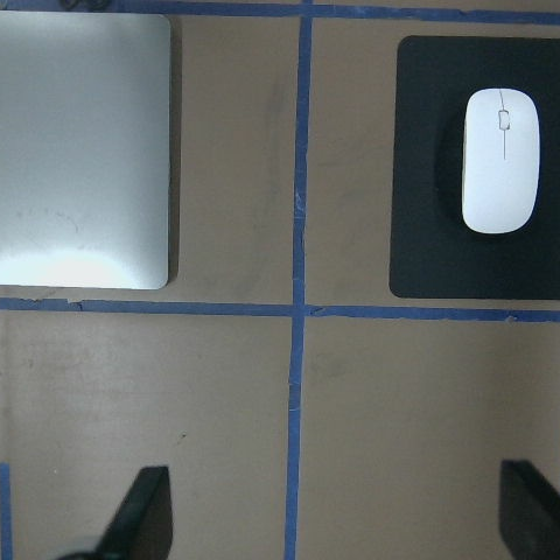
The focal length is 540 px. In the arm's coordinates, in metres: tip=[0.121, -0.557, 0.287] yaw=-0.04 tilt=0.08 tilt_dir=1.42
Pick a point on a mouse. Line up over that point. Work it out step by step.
Mouse: at (499, 160)
Going straight down, the gripper lands at: (304, 338)
Gap right in the image: about 0.150 m
Gap up in the image: about 0.136 m
Image right, in the arm's axes = (cos(yaw), sin(yaw)) = (cos(-0.04), sin(-0.04)) = (0.999, -0.040)
Image up, in the arm's axes = (-sin(yaw), cos(yaw)) = (0.040, 0.999)
Move = gap right * image right + gap up * image up = 0.150 * (0.999, -0.040) + 0.136 * (0.040, 0.999) = (0.155, 0.130) m
Target = tip + move = (0.121, -0.557) + (0.155, 0.130) = (0.276, -0.427) m
Length of the move = sqrt(0.155^2 + 0.130^2) = 0.202 m
Lined up before the move (within 0.02 m)? 0.202 >= 0.02, so no
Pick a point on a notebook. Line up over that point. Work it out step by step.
Notebook: at (56, 210)
Going straight down, the gripper lands at: (304, 338)
Gap right in the image: about -0.196 m
Gap up in the image: about 0.110 m
Image right, in the arm's axes = (cos(yaw), sin(yaw)) = (cos(-0.04), sin(-0.04)) = (0.999, -0.040)
Image up, in the arm's axes = (-sin(yaw), cos(yaw)) = (0.040, 0.999)
Move = gap right * image right + gap up * image up = -0.196 * (0.999, -0.040) + 0.110 * (0.040, 0.999) = (-0.191, 0.118) m
Target = tip + move = (0.121, -0.557) + (-0.191, 0.118) = (-0.070, -0.439) m
Length of the move = sqrt((-0.191)^2 + 0.118^2) = 0.225 m
Lined up before the move (within 0.02 m)? 0.225 >= 0.02, so no
